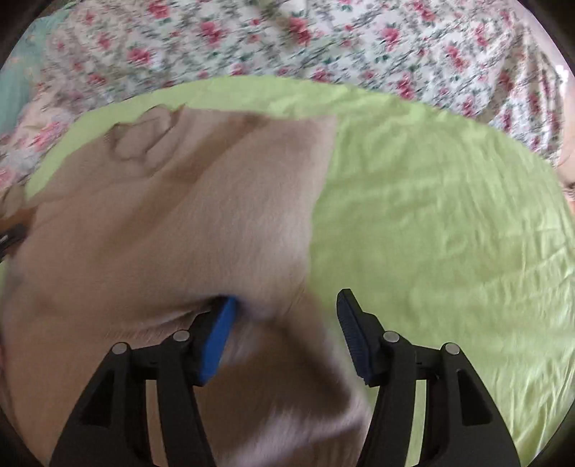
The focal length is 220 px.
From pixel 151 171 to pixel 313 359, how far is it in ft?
0.734

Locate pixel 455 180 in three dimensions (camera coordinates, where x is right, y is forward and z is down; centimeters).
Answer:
(17.7, 17.6, -5.8)

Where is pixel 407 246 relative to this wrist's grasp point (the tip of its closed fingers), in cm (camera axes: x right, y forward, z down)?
(8.8, 1.5, -2.9)

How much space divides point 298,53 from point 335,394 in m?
0.402

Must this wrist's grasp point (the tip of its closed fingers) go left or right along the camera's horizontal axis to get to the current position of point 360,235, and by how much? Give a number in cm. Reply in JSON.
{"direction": "right", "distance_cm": 5.3}

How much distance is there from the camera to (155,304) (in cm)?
10.8

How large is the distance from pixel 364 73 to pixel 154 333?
41.8cm

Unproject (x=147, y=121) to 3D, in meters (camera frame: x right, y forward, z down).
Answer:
(-0.180, 0.218, -0.150)

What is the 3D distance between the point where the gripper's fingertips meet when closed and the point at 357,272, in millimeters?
48

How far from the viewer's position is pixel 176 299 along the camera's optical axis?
0.107 meters

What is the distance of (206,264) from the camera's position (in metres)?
0.110

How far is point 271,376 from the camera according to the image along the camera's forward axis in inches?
3.83

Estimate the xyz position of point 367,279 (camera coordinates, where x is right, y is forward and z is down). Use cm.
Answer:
(5.3, 13.4, 2.8)

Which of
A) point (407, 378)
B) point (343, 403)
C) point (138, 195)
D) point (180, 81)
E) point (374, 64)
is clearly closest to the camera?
point (407, 378)

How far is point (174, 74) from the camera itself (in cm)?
28.7

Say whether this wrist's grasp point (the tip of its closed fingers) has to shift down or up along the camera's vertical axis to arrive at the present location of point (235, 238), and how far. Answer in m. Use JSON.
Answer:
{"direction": "up", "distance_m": 0.035}

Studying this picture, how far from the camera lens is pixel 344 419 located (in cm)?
7.9

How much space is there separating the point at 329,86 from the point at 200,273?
0.322m

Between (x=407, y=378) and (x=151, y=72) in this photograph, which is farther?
(x=151, y=72)

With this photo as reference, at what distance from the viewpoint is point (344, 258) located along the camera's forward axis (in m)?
0.145

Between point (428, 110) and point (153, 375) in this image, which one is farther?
point (428, 110)

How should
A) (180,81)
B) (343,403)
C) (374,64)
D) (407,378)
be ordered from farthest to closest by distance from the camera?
(180,81)
(374,64)
(343,403)
(407,378)

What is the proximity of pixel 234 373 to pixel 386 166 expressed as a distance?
20.4 cm

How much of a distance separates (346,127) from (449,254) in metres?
0.170

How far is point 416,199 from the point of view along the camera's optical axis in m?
0.165

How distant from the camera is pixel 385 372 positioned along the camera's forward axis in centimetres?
6.3

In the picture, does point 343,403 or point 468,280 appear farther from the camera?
point 468,280
